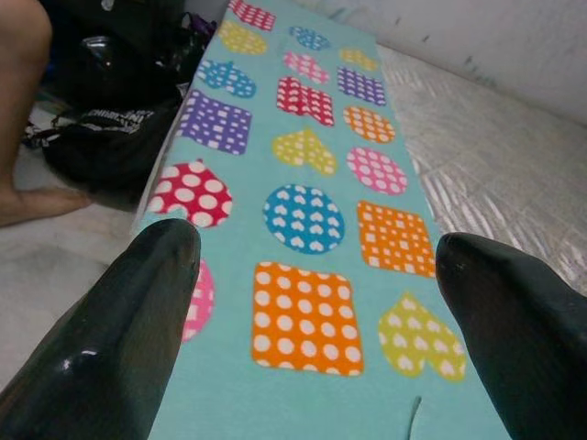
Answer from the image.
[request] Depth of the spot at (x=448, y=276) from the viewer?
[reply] approx. 10 cm
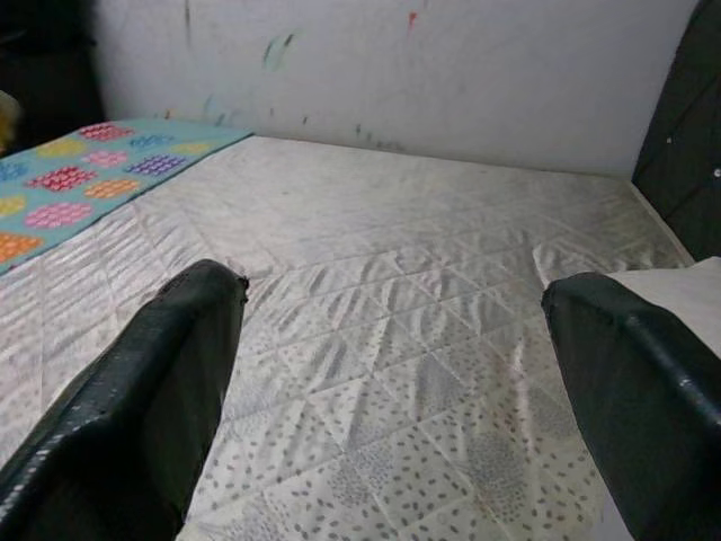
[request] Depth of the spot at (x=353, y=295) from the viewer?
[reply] approx. 77 cm
